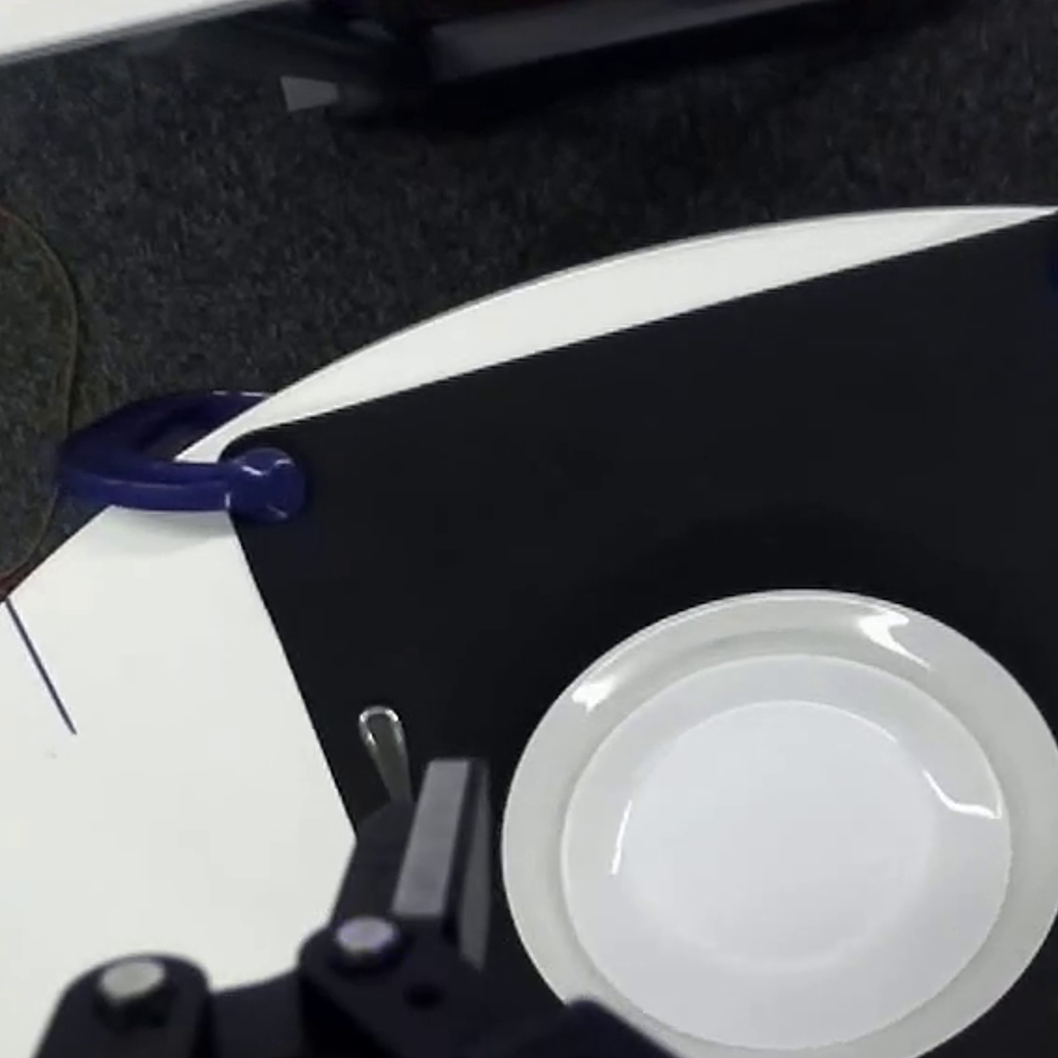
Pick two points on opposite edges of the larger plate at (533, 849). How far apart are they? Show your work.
Physical size: about 24.1 cm
Opposite edges: (554, 704), (1030, 960)
Size in pixels = sqrt((1030 - 554)^2 + (960 - 704)^2) = 540 px
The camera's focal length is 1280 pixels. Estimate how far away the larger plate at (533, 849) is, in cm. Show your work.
Distance from the camera = focal length * physical size / size in pixels = 1280 * 24.1 / 540 = 57.1 cm
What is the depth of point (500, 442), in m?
0.507
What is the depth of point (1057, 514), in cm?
51.2
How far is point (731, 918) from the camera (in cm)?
57.5
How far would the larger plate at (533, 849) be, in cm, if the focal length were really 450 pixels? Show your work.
Distance from the camera = focal length * physical size / size in pixels = 450 * 24.1 / 540 = 20.1 cm
